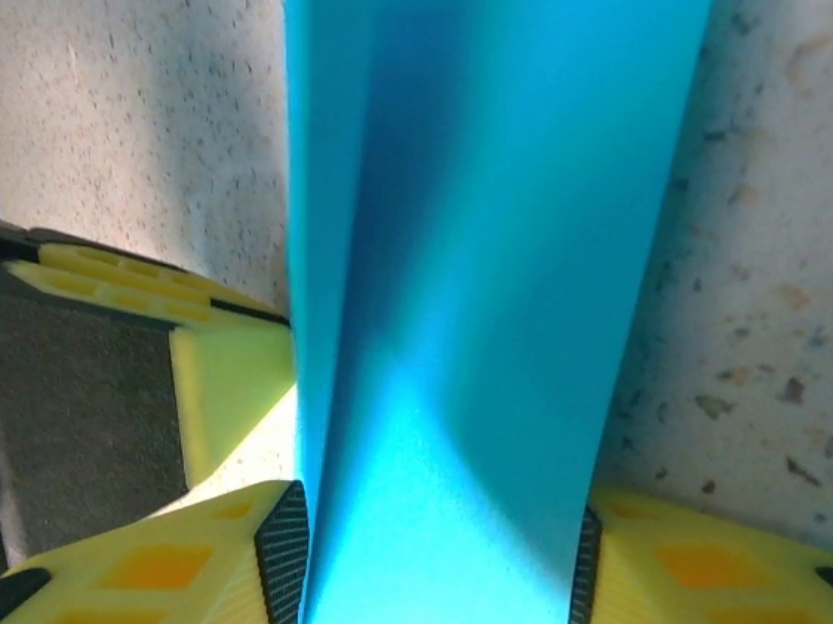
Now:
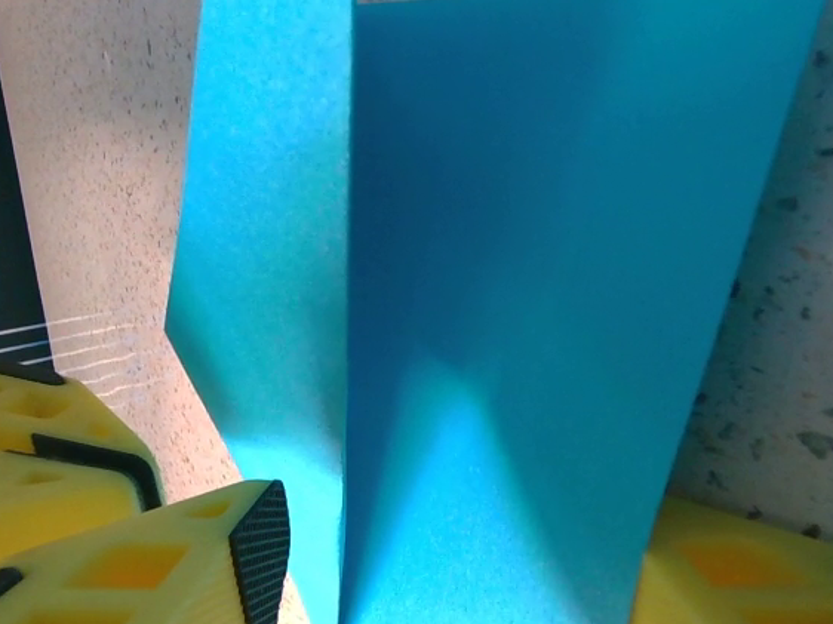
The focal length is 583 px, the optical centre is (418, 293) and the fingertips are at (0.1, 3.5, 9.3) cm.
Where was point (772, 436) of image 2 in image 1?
[674, 400]
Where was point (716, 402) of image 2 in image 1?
[628, 371]
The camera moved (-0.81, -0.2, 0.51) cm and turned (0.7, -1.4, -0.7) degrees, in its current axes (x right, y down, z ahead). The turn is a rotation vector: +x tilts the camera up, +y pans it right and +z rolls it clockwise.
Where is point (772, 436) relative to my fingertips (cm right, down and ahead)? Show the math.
Match in image 1: (674, 400)
Lens distortion: small
With the camera's turn undone = (674, 400) rotated by (-0.7, 1.4, 0.7) degrees = (690, 412)
Parallax in x = 690 - 772 = -82 px
Pixels from centre = 690 - 418 = 272 px
Depth = (focal length · move right - pixels from centre · move ahead) / parallax = (583 · (-0.81) - 272 · 0.51) / (-82) = (-472.23 - 138.72) / (-82) = -610.95 / (-82) = 7.5 cm
Right of the camera = (x - centre x) · depth / focal length = (772 - 418) · 7.5 / 583 = 4.6 cm
Down from the camera = (y - centre y) · depth / focal length = (436 - 293) · 7.5 / 583 = 1.8 cm
Offset = (right, down, depth) - fingertips = (4.6, 1.8, 7.5) - (0.1, 3.5, 9.3) = (4.5, -1.7, -1.8) cm
Between the fingers? no
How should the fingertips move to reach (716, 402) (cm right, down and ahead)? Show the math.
Match in image 1: (628, 371)
Lens distortion: small
With the camera's turn undone = (628, 371) rotated by (-0.7, 1.4, 0.7) degrees = (644, 382)
Parallax in x = 644 - 716 = -72 px
Pixels from centre = 644 - 418 = 226 px
Depth = (focal length · move right - pixels from centre · move ahead) / parallax = (583 · (-0.81) - 226 · 0.51) / (-72) = (-472.23 - 115.26) / (-72) = -587.49 / (-72) = 8.2 cm
Right of the camera = (x - centre x) · depth / focal length = (716 - 418) · 8.2 / 583 = 4.2 cm
Down from the camera = (y - centre y) · depth / focal length = (402 - 293) · 8.2 / 583 = 1.5 cm
Offset = (right, down, depth) - fingertips = (4.2, 1.5, 8.2) - (0.1, 3.5, 9.3) = (4.1, -2.0, -1.1) cm
Between the fingers? no
